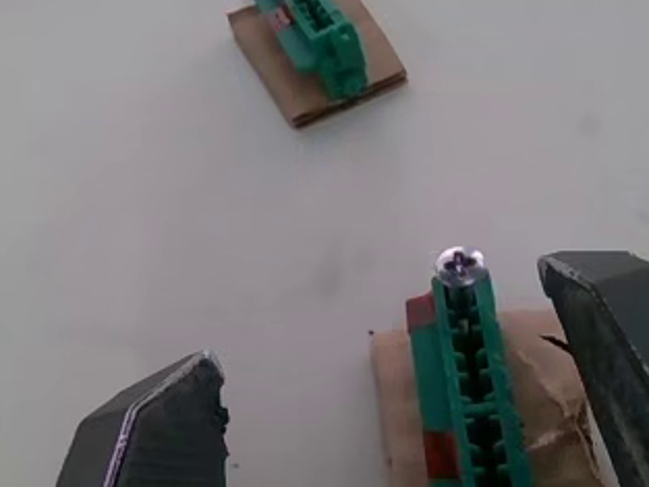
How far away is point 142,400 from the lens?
0.090m

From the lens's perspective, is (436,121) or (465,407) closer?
(465,407)

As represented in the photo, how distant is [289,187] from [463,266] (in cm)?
4.1

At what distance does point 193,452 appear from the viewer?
0.338 ft

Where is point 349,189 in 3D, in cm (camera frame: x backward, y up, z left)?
(-13.9, 0.9, -0.4)

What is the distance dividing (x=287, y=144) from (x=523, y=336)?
0.183ft

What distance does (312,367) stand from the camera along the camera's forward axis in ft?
0.381

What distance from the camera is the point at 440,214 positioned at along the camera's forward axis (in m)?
0.136

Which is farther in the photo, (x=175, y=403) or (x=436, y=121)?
(x=436, y=121)

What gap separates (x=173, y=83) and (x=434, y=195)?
57mm

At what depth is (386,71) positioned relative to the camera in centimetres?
15.4

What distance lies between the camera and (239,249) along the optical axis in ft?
0.431

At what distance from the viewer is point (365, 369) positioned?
11.7 centimetres

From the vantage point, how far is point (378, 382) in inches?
4.54

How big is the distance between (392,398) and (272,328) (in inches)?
0.83

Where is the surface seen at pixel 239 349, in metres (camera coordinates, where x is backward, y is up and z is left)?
(-0.118, -0.016, 0.012)

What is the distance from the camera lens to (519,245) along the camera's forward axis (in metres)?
0.130

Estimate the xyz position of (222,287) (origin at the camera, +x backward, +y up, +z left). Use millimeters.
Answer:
(-127, -7, 16)

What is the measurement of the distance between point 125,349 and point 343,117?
0.190ft

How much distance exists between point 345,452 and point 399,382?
0.042 ft
